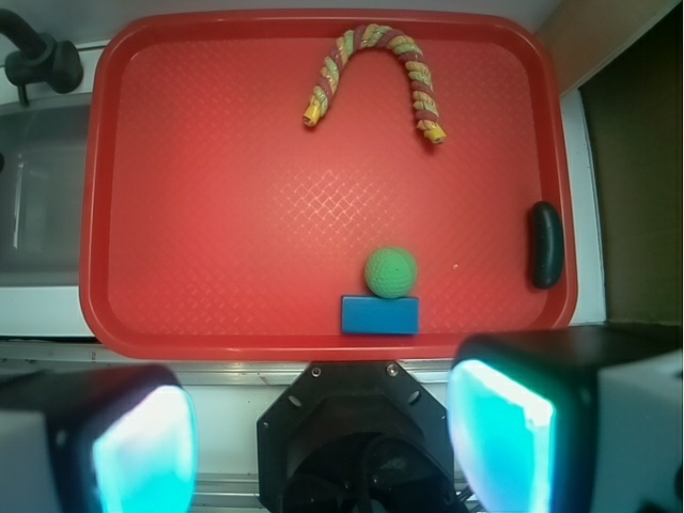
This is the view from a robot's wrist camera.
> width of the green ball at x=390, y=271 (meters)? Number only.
0.04
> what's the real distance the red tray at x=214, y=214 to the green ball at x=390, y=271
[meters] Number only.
0.16
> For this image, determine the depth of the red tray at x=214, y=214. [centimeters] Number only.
30
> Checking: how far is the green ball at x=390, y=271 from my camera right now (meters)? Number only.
0.28
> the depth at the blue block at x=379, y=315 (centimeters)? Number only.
28
